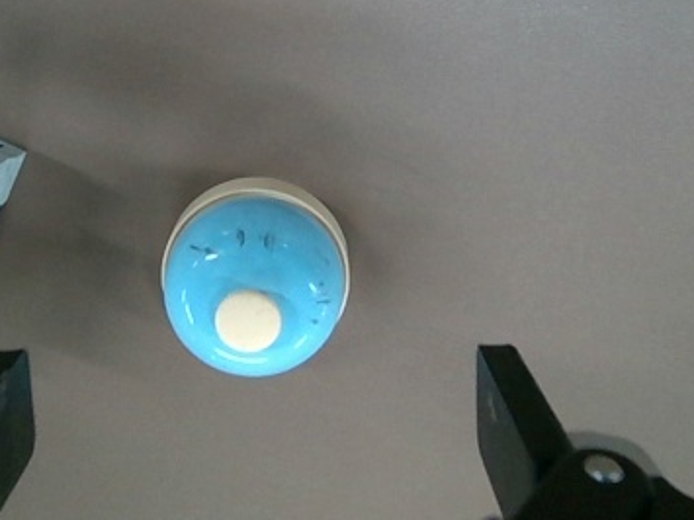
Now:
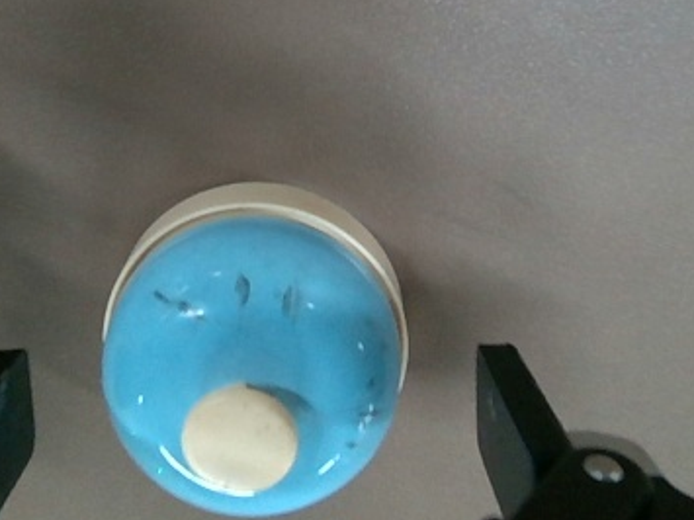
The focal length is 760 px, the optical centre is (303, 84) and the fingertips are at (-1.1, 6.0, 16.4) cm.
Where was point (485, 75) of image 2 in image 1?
[377, 95]
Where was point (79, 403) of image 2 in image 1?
[150, 332]
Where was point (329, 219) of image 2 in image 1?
[290, 194]
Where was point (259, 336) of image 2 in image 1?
[252, 263]
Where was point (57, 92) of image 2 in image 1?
[116, 137]
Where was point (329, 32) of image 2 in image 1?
[278, 80]
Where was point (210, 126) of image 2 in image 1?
[213, 146]
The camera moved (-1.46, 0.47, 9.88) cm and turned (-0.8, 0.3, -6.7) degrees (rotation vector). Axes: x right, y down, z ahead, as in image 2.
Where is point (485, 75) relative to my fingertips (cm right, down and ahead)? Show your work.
In image 1: (377, 95)
Lens distortion: small
Without the rotation = (377, 95) rotated by (0.8, -0.3, 6.7) degrees = (372, 93)
Parallax in x = 372 - 485 = -113 px
Pixels from centre = 372 - 303 = 69 px
Depth = (focal length * move right - pixels from centre * move ahead) / parallax = (760 * (-1.46) - 69 * 9.88) / (-113) = (-1109.6 - 681.72) / (-113) = -1791.32 / (-113) = 15.9 cm
Right of the camera = (x - centre x) * depth / focal length = (485 - 303) * 15.9 / 760 = 3.8 cm
Down from the camera = (y - centre y) * depth / focal length = (75 - 84) * 15.9 / 760 = -0.2 cm
From the fingertips = (right, down, depth) - fingertips = (3.8, -0.2, 15.9) - (-1.1, 6.0, 16.4) = (4.9, -6.2, -0.5) cm
Between the fingers? no
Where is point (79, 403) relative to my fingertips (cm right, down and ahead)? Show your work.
In image 1: (150, 332)
Lens distortion: small
Without the rotation = (150, 332) rotated by (0.8, -0.3, 6.7) degrees = (119, 301)
Parallax in y = 301 - 403 = -102 px
Pixels from centre = 301 - 84 = 217 px
Depth = (focal length * move down - pixels from centre * move ahead) / parallax = (760 * 0.47 - 217 * 9.88) / (-102) = (357.2 - 2143.96) / (-102) = -1786.76 / (-102) = 17.5 cm
Right of the camera = (x - centre x) * depth / focal length = (79 - 303) * 17.5 / 760 = -5.2 cm
Down from the camera = (y - centre y) * depth / focal length = (403 - 84) * 17.5 / 760 = 7.3 cm
From the fingertips = (right, down, depth) - fingertips = (-5.2, 7.3, 17.5) - (-1.1, 6.0, 16.4) = (-4.1, 1.3, 1.1) cm
Between the fingers? maybe
